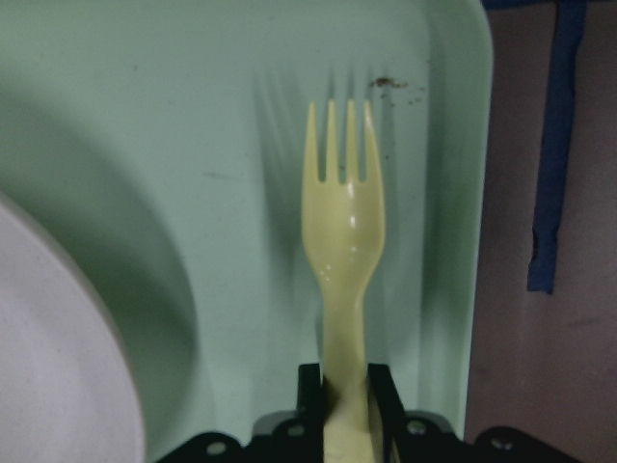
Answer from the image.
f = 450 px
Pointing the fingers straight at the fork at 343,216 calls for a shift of 1 mm to the left and 65 mm up.
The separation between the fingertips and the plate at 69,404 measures 102 mm.
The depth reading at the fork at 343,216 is 144 mm.
